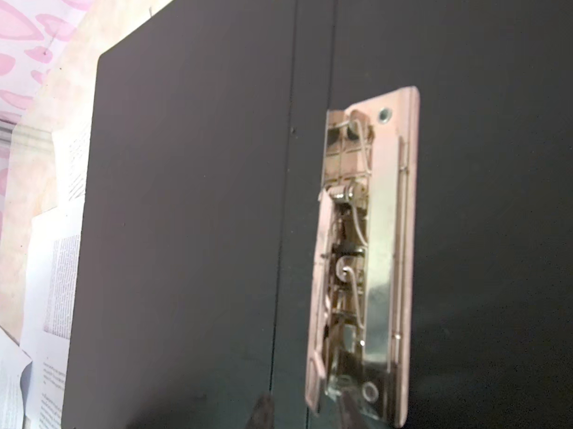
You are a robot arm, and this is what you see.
What width must the gripper clear to close on the shiny metal clip? Answer in a sentence.
=> My estimate is 33 millimeters.
What would the shiny metal clip measure tip to tip? Tell me briefly.
=> around 94 millimeters
